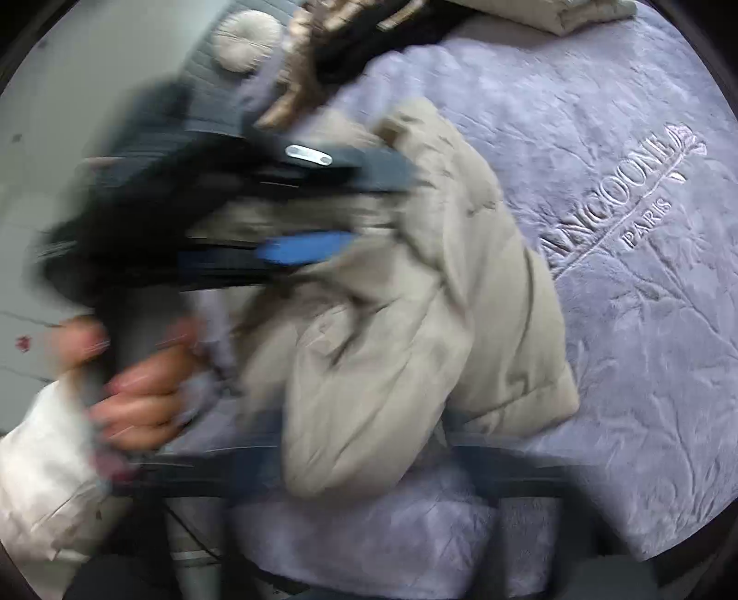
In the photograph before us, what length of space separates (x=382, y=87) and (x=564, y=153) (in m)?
0.303

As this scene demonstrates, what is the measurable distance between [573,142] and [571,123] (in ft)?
0.072

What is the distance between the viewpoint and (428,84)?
24.6 cm

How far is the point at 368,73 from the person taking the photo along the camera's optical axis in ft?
1.108

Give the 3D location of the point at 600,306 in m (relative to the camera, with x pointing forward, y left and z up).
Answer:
(0.128, -0.145, 0.005)

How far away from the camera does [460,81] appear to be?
212 millimetres

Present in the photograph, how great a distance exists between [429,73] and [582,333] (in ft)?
1.092

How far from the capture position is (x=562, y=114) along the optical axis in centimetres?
13.2

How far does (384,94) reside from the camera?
307mm

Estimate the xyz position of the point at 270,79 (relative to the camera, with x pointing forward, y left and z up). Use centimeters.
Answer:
(75.4, 34.7, 88.7)

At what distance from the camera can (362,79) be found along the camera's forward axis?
34.5 cm

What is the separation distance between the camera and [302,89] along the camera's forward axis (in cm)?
43.2

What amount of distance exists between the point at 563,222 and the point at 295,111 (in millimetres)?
546

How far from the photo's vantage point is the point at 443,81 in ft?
0.752
